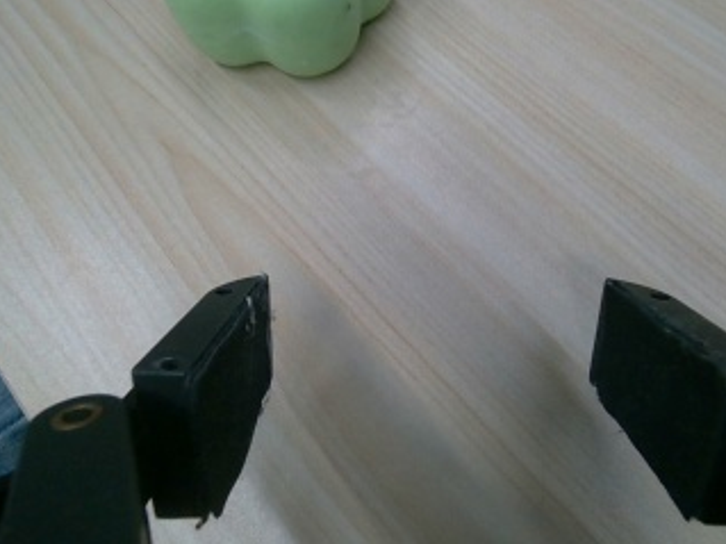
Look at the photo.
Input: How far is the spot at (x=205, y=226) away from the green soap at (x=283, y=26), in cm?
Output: roughly 5.5 cm
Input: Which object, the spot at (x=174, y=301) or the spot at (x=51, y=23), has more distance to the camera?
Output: The spot at (x=51, y=23) is deeper.
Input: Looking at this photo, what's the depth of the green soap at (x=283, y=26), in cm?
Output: Estimated at 12.3 cm.
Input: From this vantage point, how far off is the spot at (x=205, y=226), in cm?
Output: 13.4 cm from the camera.
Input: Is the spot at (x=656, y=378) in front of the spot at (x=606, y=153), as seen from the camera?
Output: yep
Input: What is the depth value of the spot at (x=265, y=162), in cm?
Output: Somewhere near 13.8 cm.
